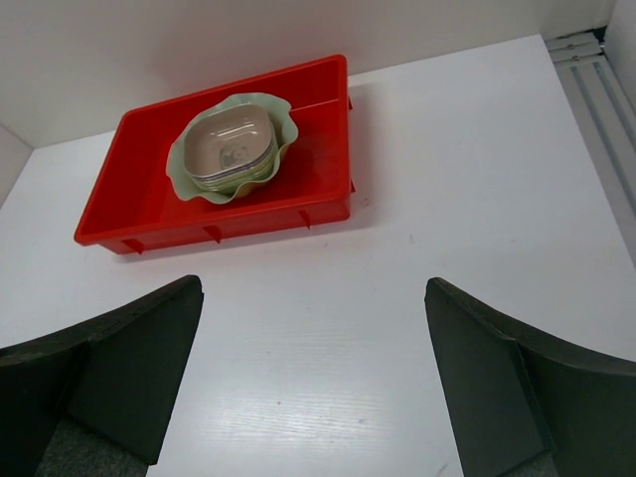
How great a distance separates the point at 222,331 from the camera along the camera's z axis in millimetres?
521

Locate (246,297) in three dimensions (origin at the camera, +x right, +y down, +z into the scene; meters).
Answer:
(-0.110, 0.085, 0.536)

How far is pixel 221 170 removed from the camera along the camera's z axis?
62.4 centimetres

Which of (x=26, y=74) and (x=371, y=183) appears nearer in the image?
(x=371, y=183)

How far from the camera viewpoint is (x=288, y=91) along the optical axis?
676mm

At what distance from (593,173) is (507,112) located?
15.1 cm

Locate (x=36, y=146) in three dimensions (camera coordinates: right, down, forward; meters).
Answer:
(-0.686, -0.211, 0.910)

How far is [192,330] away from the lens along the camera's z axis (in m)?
0.142

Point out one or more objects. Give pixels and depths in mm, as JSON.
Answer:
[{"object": "bin", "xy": [149, 199], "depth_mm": 699}]

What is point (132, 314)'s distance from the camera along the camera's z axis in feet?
0.331

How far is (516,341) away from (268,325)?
0.448 metres

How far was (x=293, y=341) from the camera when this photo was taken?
1.591 feet

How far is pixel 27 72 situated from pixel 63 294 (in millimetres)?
436

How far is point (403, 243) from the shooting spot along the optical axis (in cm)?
51.0

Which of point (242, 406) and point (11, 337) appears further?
point (11, 337)

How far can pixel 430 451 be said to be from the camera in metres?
0.385

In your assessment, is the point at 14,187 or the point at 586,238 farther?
the point at 14,187

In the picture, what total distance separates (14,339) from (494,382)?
0.777 meters
